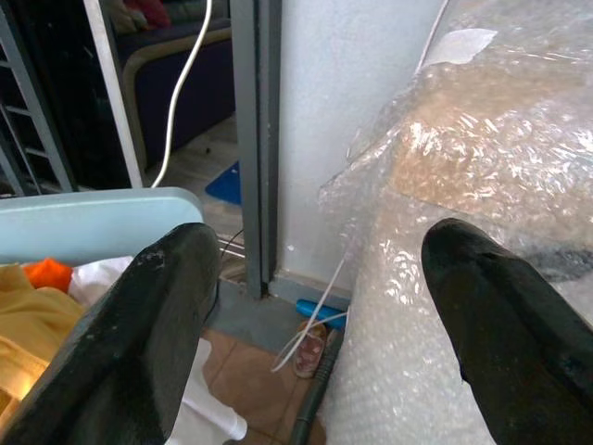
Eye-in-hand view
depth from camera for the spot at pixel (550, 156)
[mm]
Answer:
165 mm.
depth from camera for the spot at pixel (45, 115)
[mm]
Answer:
975 mm.
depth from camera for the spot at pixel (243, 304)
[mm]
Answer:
1019 mm.
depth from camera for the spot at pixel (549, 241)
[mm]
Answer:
176 mm.
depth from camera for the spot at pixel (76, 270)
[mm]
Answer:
386 mm.
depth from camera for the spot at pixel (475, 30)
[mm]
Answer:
205 mm.
